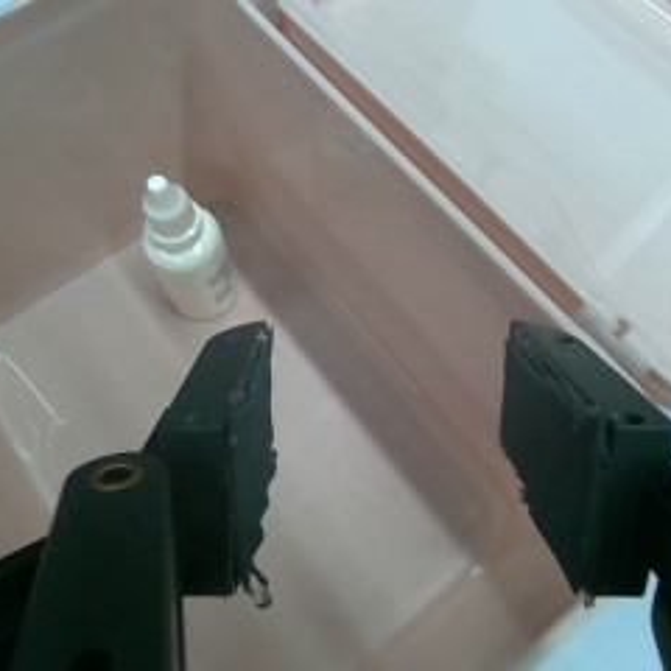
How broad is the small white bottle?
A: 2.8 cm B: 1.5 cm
A: 2.8 cm
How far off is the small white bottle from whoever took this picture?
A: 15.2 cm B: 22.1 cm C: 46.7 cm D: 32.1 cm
B: 22.1 cm
